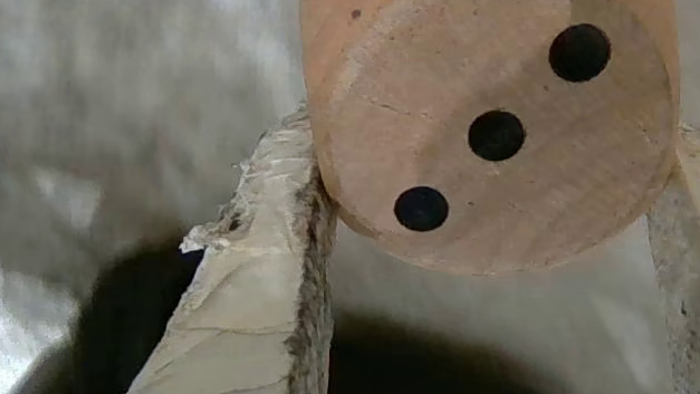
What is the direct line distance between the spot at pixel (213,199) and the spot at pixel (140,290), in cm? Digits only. 9.9
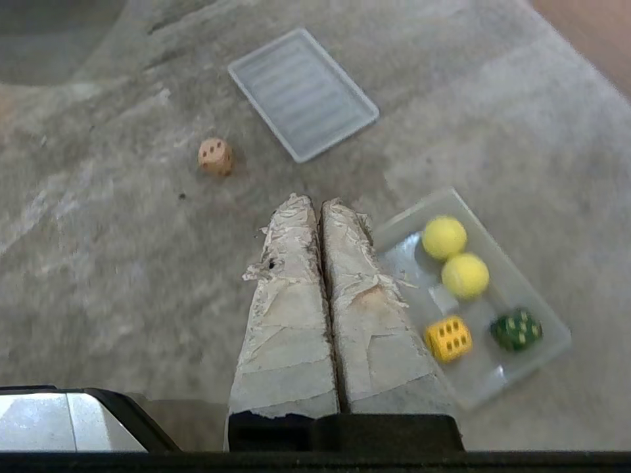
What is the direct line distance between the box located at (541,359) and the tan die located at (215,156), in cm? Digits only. 58.7
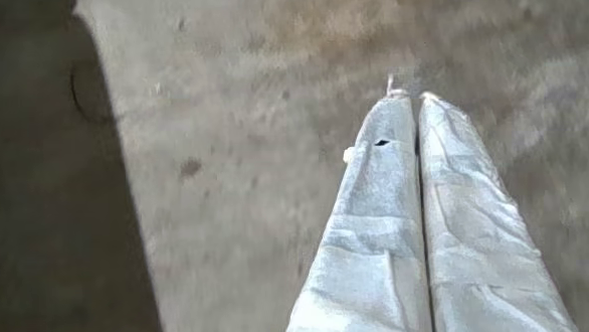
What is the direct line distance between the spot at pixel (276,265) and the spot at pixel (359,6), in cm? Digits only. 34.3
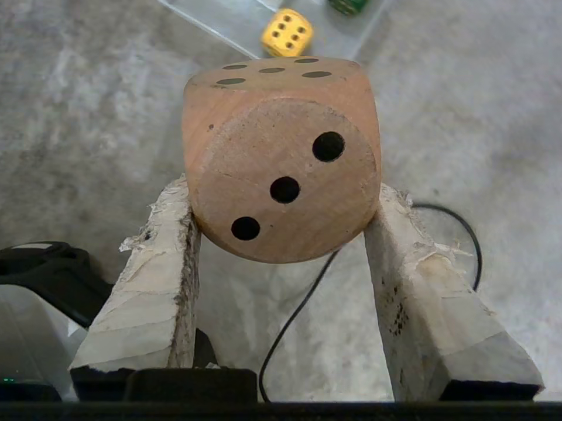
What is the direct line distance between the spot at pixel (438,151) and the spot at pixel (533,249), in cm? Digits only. 20.5
